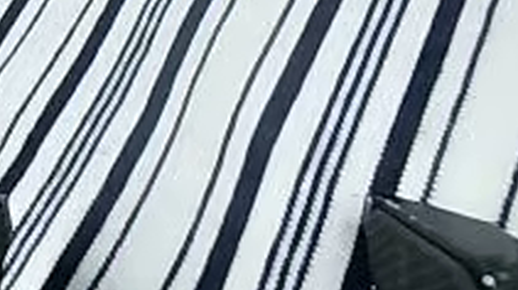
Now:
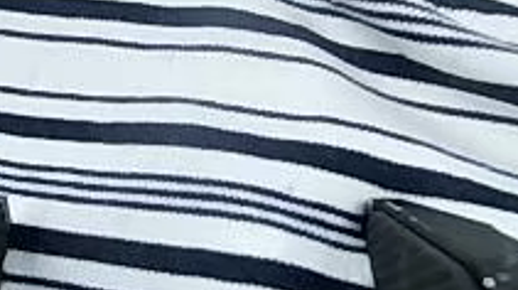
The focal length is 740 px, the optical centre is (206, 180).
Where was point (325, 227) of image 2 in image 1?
moved
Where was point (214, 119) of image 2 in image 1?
moved
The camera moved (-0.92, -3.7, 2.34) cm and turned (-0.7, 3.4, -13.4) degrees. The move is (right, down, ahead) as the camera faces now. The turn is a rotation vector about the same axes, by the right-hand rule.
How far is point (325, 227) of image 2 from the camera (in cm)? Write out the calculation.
In image 1: it moved, so can't triangulate
Estimated depth ≈ 9.9 cm
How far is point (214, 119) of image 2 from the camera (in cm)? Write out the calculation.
In image 1: it moved, so can't triangulate
Estimated depth ≈ 11.0 cm
